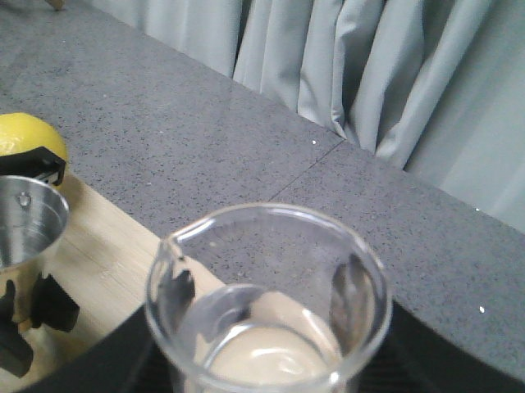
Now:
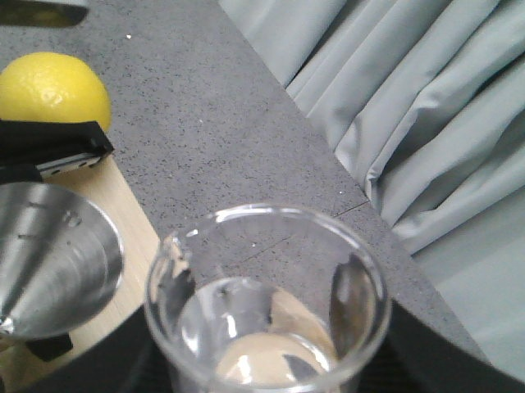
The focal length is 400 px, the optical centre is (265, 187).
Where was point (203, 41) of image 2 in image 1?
[141, 68]
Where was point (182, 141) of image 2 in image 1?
[149, 153]
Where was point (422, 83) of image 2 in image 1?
[335, 13]
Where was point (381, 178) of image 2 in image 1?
[347, 116]
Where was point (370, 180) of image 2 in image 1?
[336, 120]
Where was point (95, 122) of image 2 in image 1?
[43, 147]
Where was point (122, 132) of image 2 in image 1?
[93, 165]
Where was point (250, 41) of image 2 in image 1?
[185, 52]
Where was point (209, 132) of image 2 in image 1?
[172, 138]
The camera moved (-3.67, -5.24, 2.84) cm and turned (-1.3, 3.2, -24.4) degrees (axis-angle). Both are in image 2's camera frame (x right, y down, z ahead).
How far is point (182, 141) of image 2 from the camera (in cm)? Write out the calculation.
Match in image 1: (149, 153)
Lens distortion: small
With the camera's turn undone = (149, 153) rotated by (1.3, -3.2, 24.4) degrees = (152, 93)
Disparity in y = 93 − 141 = -48 px
Pixels from centre = 93 − 187 = -94 px
Depth = (focal length × move down − pixels from centre × move ahead) / disparity = (400 × (-5.24) − (-94) × 2.84) / (-48) = (-2096 − (-266.96)) / (-48) = -1829.04 / (-48) = 38.1 cm
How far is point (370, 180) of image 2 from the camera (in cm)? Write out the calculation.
Match in image 1: (336, 120)
Lens distortion: small
With the camera's turn undone = (336, 120) rotated by (1.3, -3.2, 24.4) degrees = (337, 142)
Disparity in y = 142 − 180 = -38 px
Pixels from centre = 142 − 187 = -45 px
Depth = (focal length × move down − pixels from centre × move ahead) / disparity = (400 × (-5.24) − (-45) × 2.84) / (-38) = (-2096 − (-127.8)) / (-38) = -1968.2 / (-38) = 51.8 cm
